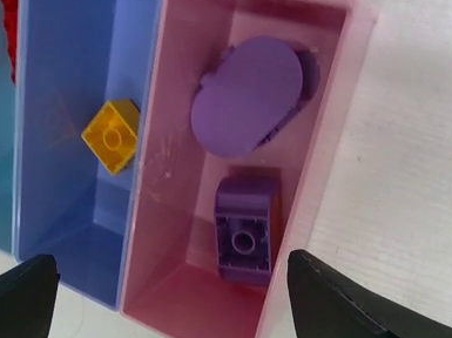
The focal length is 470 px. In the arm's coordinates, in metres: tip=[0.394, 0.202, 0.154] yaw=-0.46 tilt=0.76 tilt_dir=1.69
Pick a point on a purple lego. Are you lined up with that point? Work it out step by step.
Purple lego: at (247, 203)
Going straight down, the gripper lands at: (273, 191)
Offset right in the picture ≈ -0.012 m
Offset up in the picture ≈ -0.006 m
Picture right, in the arm's axes = (cos(yaw), sin(yaw)) = (cos(-0.46), sin(-0.46)) = (0.896, -0.444)
Picture up, in the arm's axes = (-sin(yaw), cos(yaw)) = (0.444, 0.896)
Move = offset right × picture right + offset up × picture up = -0.012 × (0.896, -0.444) + (-0.006) × (0.444, 0.896) = (-0.013, 0.000) m
New position = tip + move = (0.394, 0.202) + (-0.013, 0.000) = (0.381, 0.202) m
Length of the move = √((-0.013)² + 0.000²) = 0.013 m
Lined up (within 0.02 m)? 0.013 < 0.02, so yes
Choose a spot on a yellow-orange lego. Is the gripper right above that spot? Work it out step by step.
Yellow-orange lego: at (110, 134)
Going straight down, the gripper lands at: (273, 191)
Offset right in the picture ≈ -0.096 m
Offset up in the picture ≈ 0.026 m
Picture right, in the arm's axes = (cos(yaw), sin(yaw)) = (cos(-0.46), sin(-0.46)) = (0.896, -0.444)
Picture up, in the arm's axes = (-sin(yaw), cos(yaw)) = (0.444, 0.896)
Move = offset right × picture right + offset up × picture up = -0.096 × (0.896, -0.444) + 0.026 × (0.444, 0.896) = (-0.074, 0.066) m
New position = tip + move = (0.394, 0.202) + (-0.074, 0.066) = (0.320, 0.268) m
Length of the move = √((-0.074)² + 0.066²) = 0.099 m
Lined up (within 0.02 m)? 0.099 ≥ 0.02, so no
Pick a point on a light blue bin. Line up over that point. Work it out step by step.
Light blue bin: at (89, 5)
Going straight down, the gripper lands at: (273, 191)
Offset right in the picture ≈ -0.102 m
Offset up in the picture ≈ 0.097 m
Picture right, in the arm's axes = (cos(yaw), sin(yaw)) = (cos(-0.46), sin(-0.46)) = (0.896, -0.444)
Picture up, in the arm's axes = (-sin(yaw), cos(yaw)) = (0.444, 0.896)
Move = offset right × picture right + offset up × picture up = -0.102 × (0.896, -0.444) + 0.097 × (0.444, 0.896) = (-0.048, 0.132) m
New position = tip + move = (0.394, 0.202) + (-0.048, 0.132) = (0.346, 0.334) m
Length of the move = √((-0.048)² + 0.132²) = 0.140 m
Lined up before moving (within 0.02 m)? 0.140 ≥ 0.02, so no
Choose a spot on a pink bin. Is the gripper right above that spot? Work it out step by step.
Pink bin: at (176, 295)
Going straight down, the gripper lands at: (273, 191)
Offset right in the picture ≈ -0.048 m
Offset up in the picture ≈ -0.061 m
Picture right, in the arm's axes = (cos(yaw), sin(yaw)) = (cos(-0.46), sin(-0.46)) = (0.896, -0.444)
Picture up, in the arm's axes = (-sin(yaw), cos(yaw)) = (0.444, 0.896)
Move = offset right × picture right + offset up × picture up = -0.048 × (0.896, -0.444) + (-0.061) × (0.444, 0.896) = (-0.070, -0.033) m
New position = tip + move = (0.394, 0.202) + (-0.070, -0.033) = (0.324, 0.169) m
Length of the move = √((-0.070)² + (-0.033)²) = 0.077 m
Lined up (within 0.02 m)? 0.077 ≥ 0.02, so no
